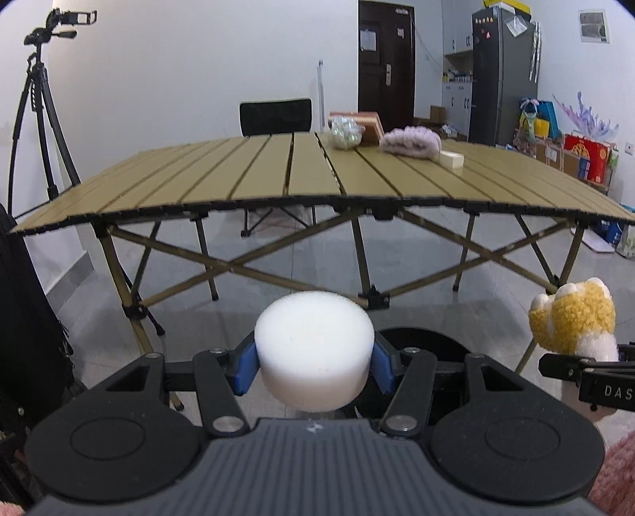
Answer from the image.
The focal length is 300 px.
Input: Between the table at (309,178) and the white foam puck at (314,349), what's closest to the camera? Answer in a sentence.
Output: The white foam puck is nearer the lens.
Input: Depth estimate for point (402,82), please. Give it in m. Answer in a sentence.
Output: It's about 3.53m away.
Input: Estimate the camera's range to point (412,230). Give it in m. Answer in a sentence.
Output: That's 1.37m.
